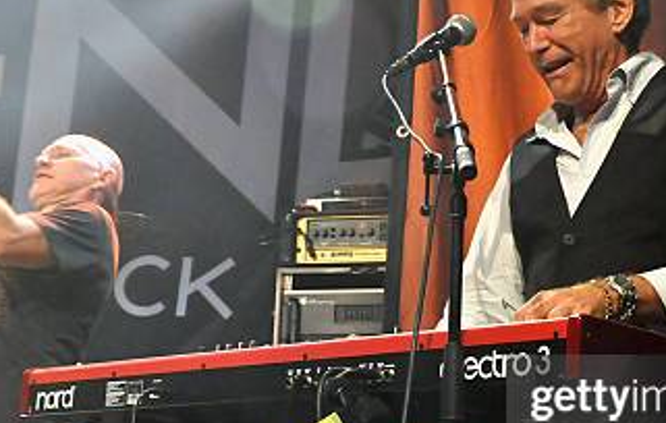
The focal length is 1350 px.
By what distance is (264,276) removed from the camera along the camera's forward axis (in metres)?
5.26

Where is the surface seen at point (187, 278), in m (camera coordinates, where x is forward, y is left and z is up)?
(5.25, 0.56, -0.26)

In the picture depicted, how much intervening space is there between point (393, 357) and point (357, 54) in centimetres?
309

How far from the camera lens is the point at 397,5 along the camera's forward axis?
5160 mm

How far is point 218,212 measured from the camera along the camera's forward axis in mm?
5278

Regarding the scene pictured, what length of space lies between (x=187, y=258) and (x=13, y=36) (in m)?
1.05

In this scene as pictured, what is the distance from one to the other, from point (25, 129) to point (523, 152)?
2.70 meters

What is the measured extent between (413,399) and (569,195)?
1.57 feet

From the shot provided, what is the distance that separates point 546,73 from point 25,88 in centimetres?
280

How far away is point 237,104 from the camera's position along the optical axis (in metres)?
5.27

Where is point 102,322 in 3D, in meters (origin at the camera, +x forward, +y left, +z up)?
(5.20, 0.88, -0.43)

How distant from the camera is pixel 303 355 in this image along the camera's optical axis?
2.25 m

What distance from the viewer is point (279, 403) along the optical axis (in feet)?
7.77

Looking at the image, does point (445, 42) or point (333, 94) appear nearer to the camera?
point (445, 42)

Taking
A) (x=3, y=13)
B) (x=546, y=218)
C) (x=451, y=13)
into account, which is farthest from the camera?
(x=3, y=13)

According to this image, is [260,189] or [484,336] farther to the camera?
[260,189]

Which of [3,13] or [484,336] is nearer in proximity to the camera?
[484,336]

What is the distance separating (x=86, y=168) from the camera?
3.88 m

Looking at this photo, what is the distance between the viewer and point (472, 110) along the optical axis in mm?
3817

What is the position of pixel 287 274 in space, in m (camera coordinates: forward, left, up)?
(4.06, 0.14, -0.19)

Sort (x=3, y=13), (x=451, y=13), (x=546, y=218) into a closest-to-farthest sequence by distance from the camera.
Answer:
(x=546, y=218) → (x=451, y=13) → (x=3, y=13)

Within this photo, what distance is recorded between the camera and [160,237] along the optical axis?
17.3 ft

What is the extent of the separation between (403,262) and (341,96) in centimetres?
146
